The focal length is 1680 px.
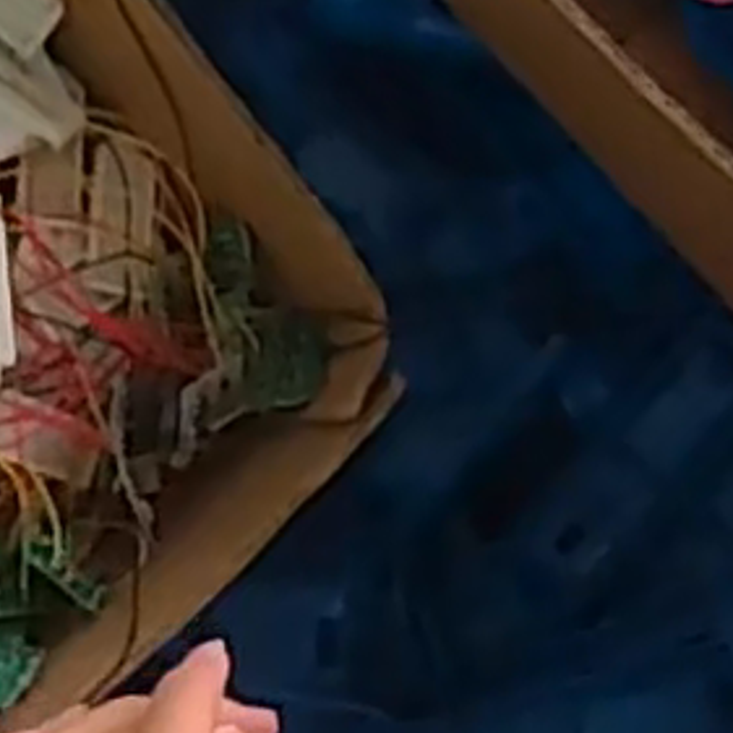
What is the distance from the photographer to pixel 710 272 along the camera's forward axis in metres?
0.54

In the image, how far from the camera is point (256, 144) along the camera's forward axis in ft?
1.76

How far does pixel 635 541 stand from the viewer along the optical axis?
0.68 meters

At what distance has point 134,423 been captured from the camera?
554 mm

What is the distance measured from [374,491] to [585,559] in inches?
3.59

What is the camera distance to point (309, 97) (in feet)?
2.04

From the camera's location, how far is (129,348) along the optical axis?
558 millimetres

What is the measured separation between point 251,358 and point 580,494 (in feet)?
0.56

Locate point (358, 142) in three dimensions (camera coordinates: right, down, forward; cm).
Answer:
(-0.3, -8.4, 63.2)

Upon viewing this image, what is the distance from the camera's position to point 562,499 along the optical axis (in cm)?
68.0

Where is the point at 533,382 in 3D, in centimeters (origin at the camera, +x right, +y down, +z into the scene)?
(6.6, 0.6, 65.9)

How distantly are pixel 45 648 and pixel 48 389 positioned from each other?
0.268 feet

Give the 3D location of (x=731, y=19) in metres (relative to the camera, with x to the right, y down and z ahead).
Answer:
(0.114, -0.109, 0.517)

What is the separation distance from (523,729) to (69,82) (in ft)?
0.95

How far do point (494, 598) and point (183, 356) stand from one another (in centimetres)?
19.9

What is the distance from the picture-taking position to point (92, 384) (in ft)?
1.81

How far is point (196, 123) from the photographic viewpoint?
54.4cm

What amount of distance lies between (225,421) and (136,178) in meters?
0.09
